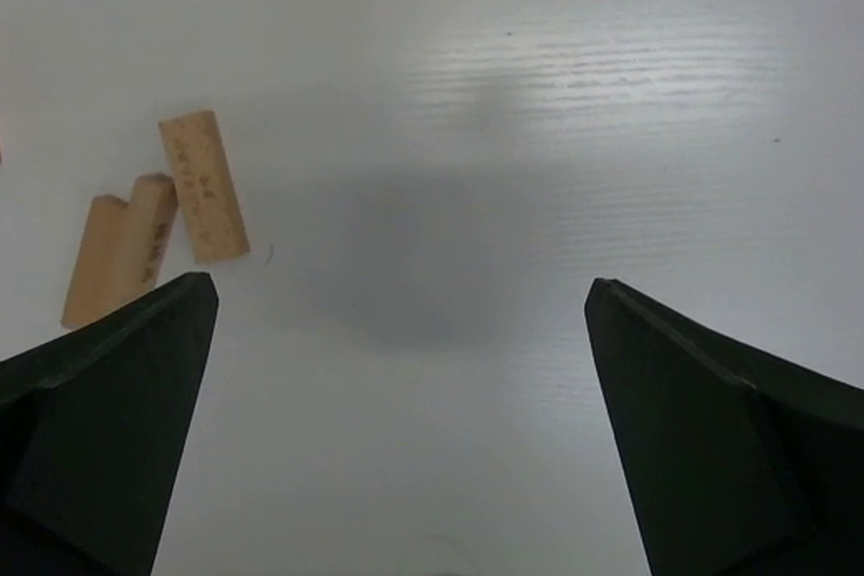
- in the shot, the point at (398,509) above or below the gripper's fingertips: Below
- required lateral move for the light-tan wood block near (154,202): Left
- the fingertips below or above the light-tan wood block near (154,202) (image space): Below
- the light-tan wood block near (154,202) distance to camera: 316 mm
